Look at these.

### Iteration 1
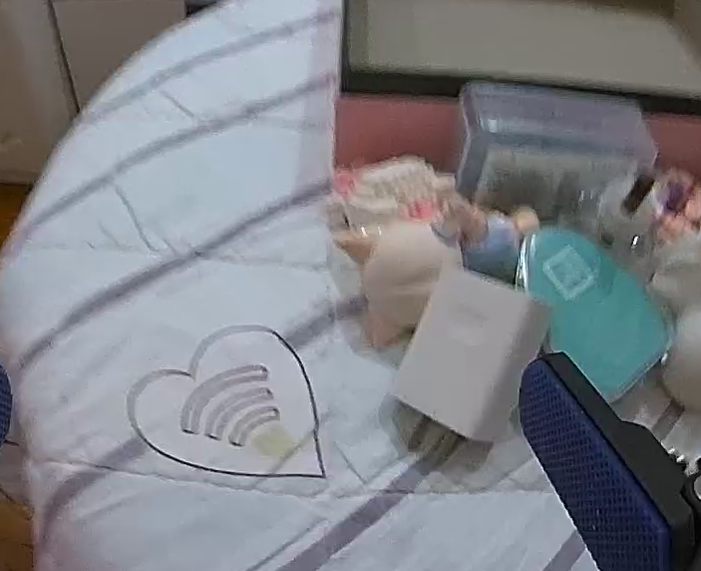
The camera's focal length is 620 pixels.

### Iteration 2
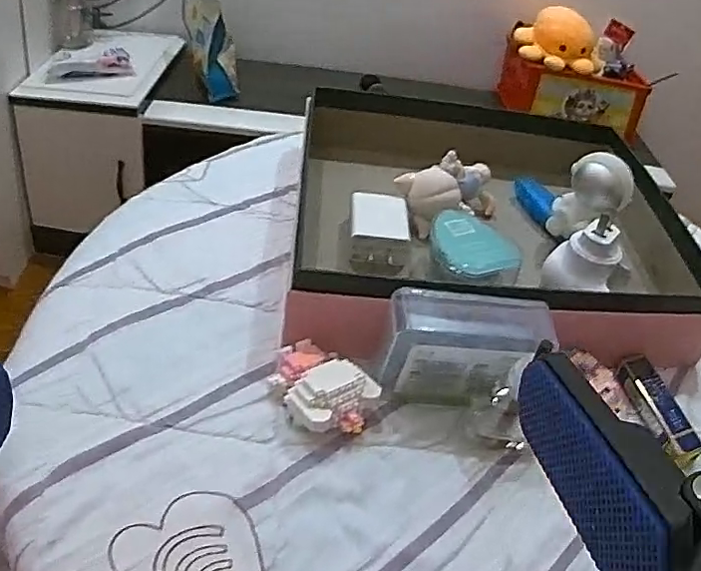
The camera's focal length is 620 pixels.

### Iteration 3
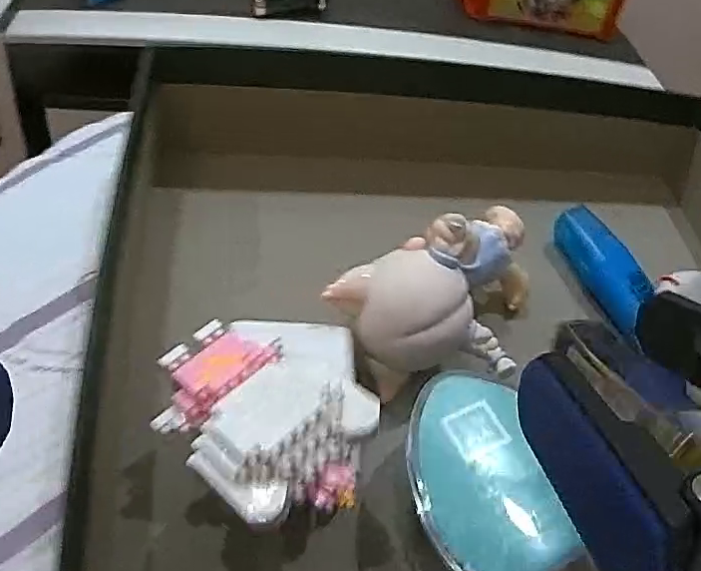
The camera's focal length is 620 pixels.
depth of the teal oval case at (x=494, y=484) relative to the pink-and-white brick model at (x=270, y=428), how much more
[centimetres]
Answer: 2.5
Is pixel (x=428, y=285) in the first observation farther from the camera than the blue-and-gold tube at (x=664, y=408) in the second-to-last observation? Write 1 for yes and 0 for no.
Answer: 0
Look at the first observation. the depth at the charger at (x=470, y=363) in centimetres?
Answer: 19.1
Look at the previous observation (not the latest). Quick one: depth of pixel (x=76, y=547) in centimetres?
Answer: 23.2
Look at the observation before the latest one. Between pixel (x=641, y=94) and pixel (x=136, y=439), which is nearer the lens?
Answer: pixel (x=136, y=439)
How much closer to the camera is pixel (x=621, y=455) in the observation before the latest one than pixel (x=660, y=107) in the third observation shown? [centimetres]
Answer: 18.7
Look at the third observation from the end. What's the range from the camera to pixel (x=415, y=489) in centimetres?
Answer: 18.3
